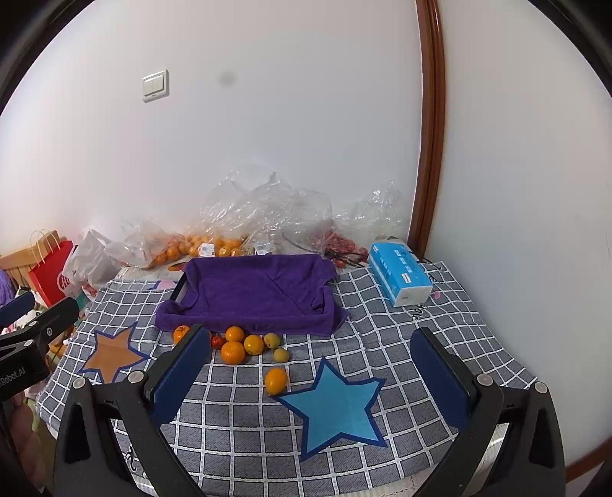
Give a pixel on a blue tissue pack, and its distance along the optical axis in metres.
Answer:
(400, 273), 0.447 metres

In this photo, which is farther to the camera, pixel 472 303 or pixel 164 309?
pixel 472 303

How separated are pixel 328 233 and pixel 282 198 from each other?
0.460 ft

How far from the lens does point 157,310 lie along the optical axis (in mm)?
427

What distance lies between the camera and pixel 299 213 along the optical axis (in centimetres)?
54.3

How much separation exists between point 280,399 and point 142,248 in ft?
1.682

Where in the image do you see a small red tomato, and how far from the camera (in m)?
(217, 341), 0.364 m

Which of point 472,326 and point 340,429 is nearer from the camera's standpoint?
point 340,429

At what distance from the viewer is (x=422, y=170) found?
626 mm

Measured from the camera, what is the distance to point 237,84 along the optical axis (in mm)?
465

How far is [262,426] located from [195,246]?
20.32 inches

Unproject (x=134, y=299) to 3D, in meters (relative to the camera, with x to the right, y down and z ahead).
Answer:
(-0.435, 0.097, 0.455)

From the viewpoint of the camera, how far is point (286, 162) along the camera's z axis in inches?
23.71

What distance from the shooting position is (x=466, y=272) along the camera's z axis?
1.722 feet

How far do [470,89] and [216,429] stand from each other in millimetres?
853

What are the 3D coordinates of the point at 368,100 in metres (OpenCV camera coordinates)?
(0.157, -0.438, 0.527)

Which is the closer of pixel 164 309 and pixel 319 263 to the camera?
pixel 164 309

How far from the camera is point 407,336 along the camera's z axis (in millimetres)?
385

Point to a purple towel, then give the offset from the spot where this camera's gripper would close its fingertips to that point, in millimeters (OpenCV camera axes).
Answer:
[256,294], offset (-116, 37, 355)

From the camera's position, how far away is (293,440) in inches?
9.50
